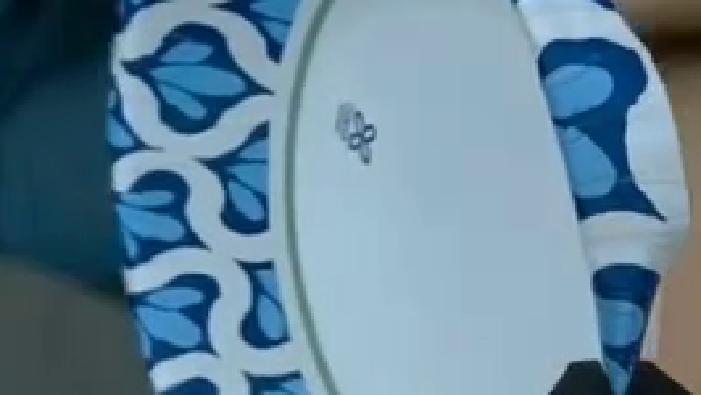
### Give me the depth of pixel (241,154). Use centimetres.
18.8 centimetres

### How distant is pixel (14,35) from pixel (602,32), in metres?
0.684 metres

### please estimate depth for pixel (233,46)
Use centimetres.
18.3 centimetres

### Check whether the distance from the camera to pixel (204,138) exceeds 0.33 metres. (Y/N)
N

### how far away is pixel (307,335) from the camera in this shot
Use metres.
0.183 metres

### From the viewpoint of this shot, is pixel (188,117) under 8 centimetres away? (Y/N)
N

